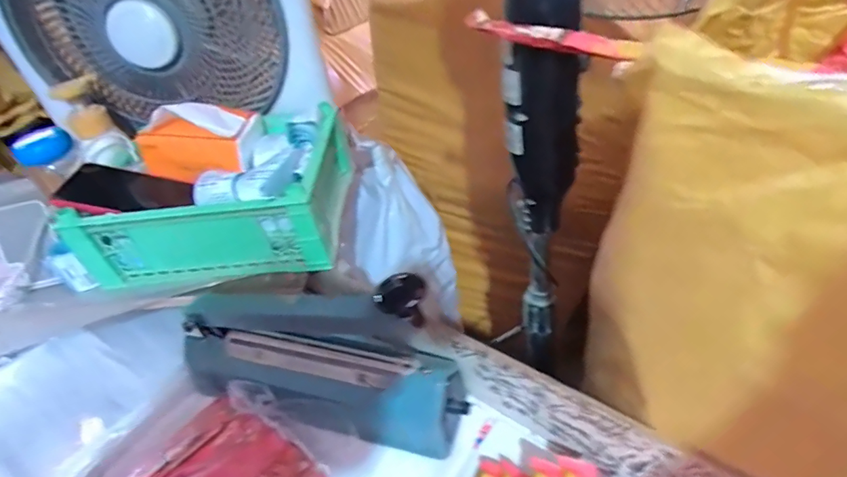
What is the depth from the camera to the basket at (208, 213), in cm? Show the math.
Opposite edges: (55, 233), (353, 161)
Physical size parallel to the image plane ~ 38.9 cm
Size in the image = sqrt((353 - 55)**2 + (233 - 161)**2) = 307 px
Focal length ~ 470 px
Distance from the camera = focal length * physical size / size in the image = 470 * 38.9 / 307 = 59.6 cm
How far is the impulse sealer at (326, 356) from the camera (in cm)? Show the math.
Opposite edges: (185, 315), (465, 387)
Physical size parallel to the image plane ~ 29.2 cm
Size in the image = sqrt((465 - 185)**2 + (387 - 315)**2) = 289 px
Distance from the camera = focal length * physical size / size in the image = 470 * 29.2 / 289 = 47.5 cm
